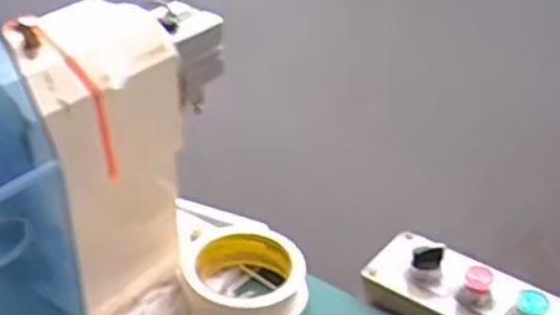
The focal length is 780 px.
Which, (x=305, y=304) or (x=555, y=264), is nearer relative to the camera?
(x=305, y=304)

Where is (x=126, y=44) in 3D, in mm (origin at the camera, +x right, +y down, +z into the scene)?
(-106, -78, 556)

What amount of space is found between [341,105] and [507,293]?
91.5 cm

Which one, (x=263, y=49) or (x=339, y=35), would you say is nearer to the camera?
(x=339, y=35)

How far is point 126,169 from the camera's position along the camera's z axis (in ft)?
2.07

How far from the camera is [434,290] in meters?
0.63

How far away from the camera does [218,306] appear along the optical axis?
1.993 feet

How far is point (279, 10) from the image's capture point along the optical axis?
144.9cm

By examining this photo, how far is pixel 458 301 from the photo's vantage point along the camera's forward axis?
0.61 meters

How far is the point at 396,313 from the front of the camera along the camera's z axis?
635mm

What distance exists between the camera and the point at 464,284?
0.61 m

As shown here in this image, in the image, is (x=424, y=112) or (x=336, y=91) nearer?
(x=424, y=112)

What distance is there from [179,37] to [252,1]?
2.889 ft

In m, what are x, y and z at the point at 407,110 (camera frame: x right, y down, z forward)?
(0.213, -0.079, 1.305)

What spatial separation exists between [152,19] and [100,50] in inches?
2.96

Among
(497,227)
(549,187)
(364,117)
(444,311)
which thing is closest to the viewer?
(444,311)

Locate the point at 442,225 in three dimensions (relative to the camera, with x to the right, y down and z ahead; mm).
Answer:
(292, 123, 1395)

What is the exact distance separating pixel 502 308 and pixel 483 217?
679mm

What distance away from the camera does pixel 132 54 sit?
0.55 metres

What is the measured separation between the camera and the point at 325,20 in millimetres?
1358

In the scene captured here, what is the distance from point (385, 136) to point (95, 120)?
0.96 m

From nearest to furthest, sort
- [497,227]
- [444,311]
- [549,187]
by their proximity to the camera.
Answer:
[444,311] < [549,187] < [497,227]

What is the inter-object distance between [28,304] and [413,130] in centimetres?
86.2
